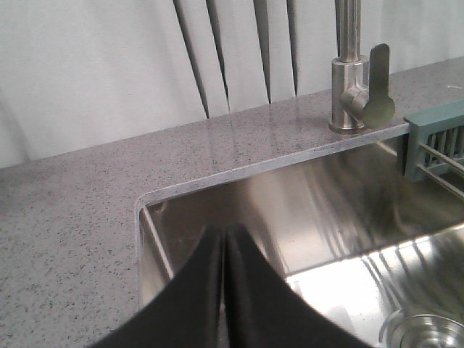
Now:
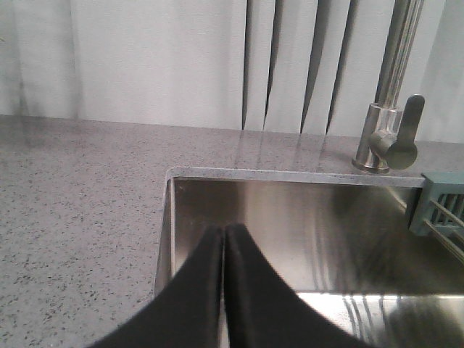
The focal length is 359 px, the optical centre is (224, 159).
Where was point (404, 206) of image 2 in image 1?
[395, 155]
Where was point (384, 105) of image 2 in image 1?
[347, 59]
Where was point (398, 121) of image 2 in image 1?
[366, 73]
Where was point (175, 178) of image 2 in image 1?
[147, 205]
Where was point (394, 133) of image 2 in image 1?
[365, 88]
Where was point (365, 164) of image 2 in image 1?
[343, 127]
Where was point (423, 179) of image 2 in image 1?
[407, 124]
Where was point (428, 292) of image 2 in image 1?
[440, 228]
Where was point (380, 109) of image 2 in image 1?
[344, 65]
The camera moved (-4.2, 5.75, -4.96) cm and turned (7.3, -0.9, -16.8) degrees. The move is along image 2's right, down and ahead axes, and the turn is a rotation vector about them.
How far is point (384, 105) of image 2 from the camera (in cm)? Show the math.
In image 1: (347, 59)
Lens distortion: small
Corrected for the turn = (347, 59) rotated by (-7.3, 0.9, 16.8) degrees = (367, 145)
Shift in y = 145 − 105 = 40 px
Pixels from centre = 145 − 159 = -14 px
Depth = (focal length × move down − pixels from centre × move ahead) ÷ shift = (359 × 5.75 − (-14) × (-4.96)) ÷ 40 = (2064.25 − 69.44) ÷ 40 = 1994.81 ÷ 40 = 49.9 cm
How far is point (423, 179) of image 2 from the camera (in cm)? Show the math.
In image 1: (407, 124)
Lens distortion: small
Corrected for the turn = (407, 124) rotated by (-7.3, 0.9, 16.8) degrees = (411, 225)
Shift in y = 225 − 179 = 46 px
Pixels from centre = 225 − 159 = 66 px
Depth = (focal length × move down − pixels from centre × move ahead) ÷ shift = (359 × 5.75 − 66 × (-4.96)) ÷ 46 = (2064.25 − (-327.36)) ÷ 46 = 2391.61 ÷ 46 = 52.0 cm
